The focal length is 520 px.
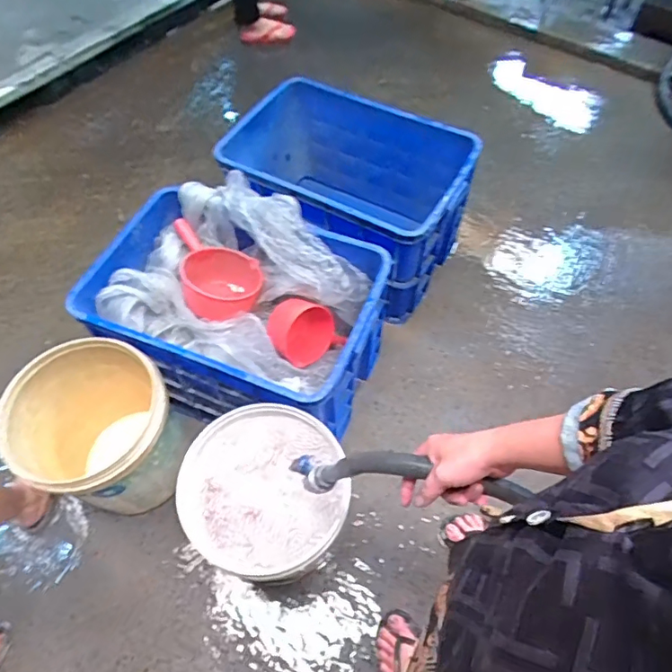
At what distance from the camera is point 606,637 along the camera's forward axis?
21.3 cm

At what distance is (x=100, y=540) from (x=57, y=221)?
1.106 m

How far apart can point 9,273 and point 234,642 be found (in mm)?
1301

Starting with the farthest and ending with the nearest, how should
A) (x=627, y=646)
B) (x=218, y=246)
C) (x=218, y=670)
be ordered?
(x=218, y=246), (x=218, y=670), (x=627, y=646)

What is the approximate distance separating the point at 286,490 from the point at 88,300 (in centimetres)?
62.6

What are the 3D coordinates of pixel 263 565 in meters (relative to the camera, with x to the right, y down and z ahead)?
(-0.128, 0.405, 0.912)

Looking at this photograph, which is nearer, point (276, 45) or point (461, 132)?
point (461, 132)

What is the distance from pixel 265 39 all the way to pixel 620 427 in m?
2.313

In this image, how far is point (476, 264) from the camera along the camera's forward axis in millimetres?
1638

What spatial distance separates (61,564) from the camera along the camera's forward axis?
122.2cm

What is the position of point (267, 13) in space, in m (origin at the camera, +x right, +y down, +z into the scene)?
(-0.309, -1.452, 2.322)

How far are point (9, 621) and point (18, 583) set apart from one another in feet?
0.257

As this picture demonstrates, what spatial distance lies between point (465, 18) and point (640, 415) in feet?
8.440

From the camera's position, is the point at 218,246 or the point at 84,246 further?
the point at 84,246

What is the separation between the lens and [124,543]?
1.227 metres

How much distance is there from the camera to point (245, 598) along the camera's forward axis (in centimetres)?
116.9

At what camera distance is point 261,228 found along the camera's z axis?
1208mm

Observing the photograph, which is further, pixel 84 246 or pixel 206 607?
pixel 84 246

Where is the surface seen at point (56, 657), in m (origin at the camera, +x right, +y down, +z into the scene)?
(-0.612, 0.702, 1.129)

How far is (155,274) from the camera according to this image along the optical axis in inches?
49.40

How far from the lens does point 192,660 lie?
1.100 meters

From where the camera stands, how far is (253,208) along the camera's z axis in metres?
1.214

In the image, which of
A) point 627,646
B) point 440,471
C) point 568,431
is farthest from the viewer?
point 440,471
